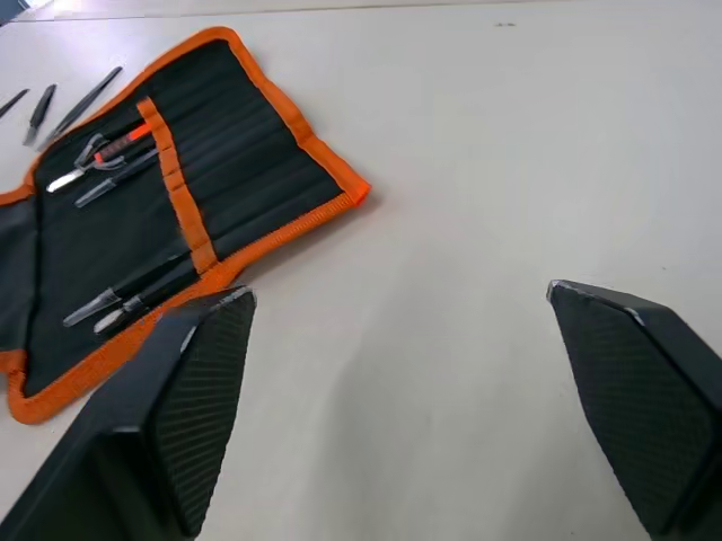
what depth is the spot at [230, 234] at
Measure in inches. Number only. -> 7.2
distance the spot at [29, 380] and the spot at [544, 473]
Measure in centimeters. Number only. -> 19.1
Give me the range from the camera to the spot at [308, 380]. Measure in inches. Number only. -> 5.4
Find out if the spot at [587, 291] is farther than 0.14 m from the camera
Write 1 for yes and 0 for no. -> 0
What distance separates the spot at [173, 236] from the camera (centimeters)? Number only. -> 20.0
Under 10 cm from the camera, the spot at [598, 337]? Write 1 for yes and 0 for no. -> 1
